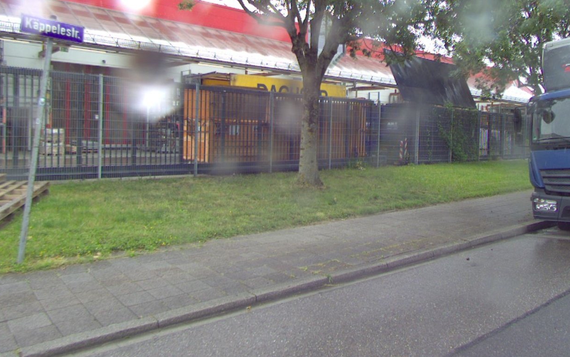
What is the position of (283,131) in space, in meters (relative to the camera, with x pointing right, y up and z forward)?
(-0.05, 1.50, 15.14)

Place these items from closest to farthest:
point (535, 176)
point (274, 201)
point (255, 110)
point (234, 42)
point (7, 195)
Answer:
point (7, 195) < point (535, 176) < point (274, 201) < point (255, 110) < point (234, 42)

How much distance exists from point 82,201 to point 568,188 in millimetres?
8222

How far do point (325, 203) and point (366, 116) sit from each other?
834cm

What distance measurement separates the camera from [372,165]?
16.9m

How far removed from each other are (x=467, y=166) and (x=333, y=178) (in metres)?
8.01

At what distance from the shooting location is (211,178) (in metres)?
12.1

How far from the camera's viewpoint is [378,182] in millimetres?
13003

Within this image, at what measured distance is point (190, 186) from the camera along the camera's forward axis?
10.6m

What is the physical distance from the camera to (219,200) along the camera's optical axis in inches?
363

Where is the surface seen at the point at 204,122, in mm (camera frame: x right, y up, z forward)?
(-2426, 1634, 13840)

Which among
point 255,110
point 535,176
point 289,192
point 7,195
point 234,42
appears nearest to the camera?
point 7,195

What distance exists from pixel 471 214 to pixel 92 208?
23.3 feet

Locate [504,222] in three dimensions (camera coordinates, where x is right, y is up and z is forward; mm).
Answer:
(4032, -762, 8574)

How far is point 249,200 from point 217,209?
111 cm

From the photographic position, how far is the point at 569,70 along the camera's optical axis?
7.89 m

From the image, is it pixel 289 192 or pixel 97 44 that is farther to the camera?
pixel 97 44

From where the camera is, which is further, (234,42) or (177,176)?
(234,42)

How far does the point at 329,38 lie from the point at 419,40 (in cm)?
238

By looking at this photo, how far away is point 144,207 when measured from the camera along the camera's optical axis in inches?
322

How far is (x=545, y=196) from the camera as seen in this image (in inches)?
313

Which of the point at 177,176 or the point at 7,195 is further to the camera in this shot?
the point at 177,176

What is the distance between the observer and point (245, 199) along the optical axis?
31.0 feet
